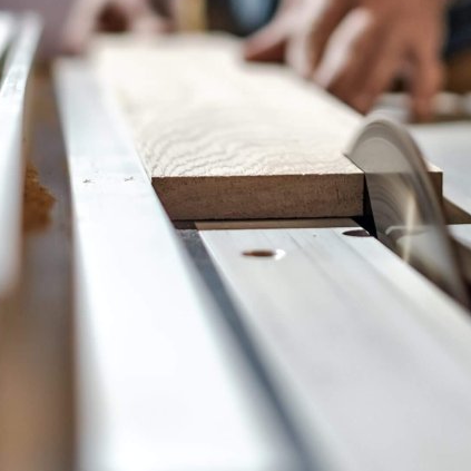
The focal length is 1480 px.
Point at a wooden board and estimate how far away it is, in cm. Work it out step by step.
Pixel: (232, 131)
Endpoints: (94, 58), (361, 198)
Apparent size = √((361 - 94)² + (198 - 58)²) = 301 px
Real size ≈ 15.3 cm
Distance = focal length × real size / apparent size = 1480 × 15.3 / 301 = 75.2 cm
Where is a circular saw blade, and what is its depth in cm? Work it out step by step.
Pixel: (406, 203)
Endpoints: (366, 120), (462, 303)
Apparent size = √((462 - 366)² + (303 - 120)²) = 207 px
Real size ≈ 8.5 cm
Distance = focal length × real size / apparent size = 1480 × 8.5 / 207 = 60.8 cm
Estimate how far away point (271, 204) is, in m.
0.645
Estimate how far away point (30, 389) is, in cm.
45.6
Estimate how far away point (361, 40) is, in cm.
95.7
